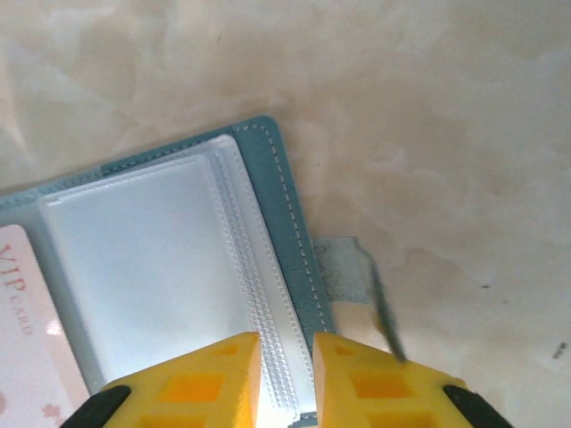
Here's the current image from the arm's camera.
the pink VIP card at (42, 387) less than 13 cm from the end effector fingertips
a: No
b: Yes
b
